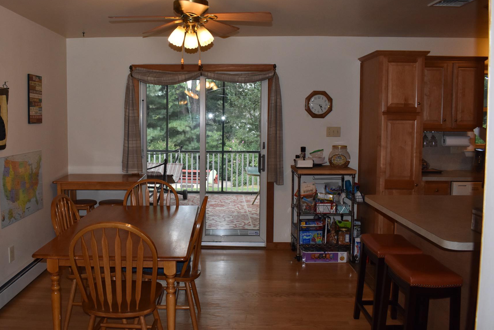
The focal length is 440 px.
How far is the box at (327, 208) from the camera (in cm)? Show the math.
Edge pixels: (315, 208), (335, 208)
Real span: about 22.0 cm
Span in the image = 335 - 315 = 20 px
Distance = focal length * real span / span in the image = 440 * 22.0 / 20 = 484.0 cm
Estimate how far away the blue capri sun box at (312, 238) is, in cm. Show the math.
Edge pixels: (299, 237), (323, 237)
Real span: about 26.2 cm
Span in the image = 323 - 299 = 24 px
Distance = focal length * real span / span in the image = 440 * 26.2 / 24 = 480.3 cm
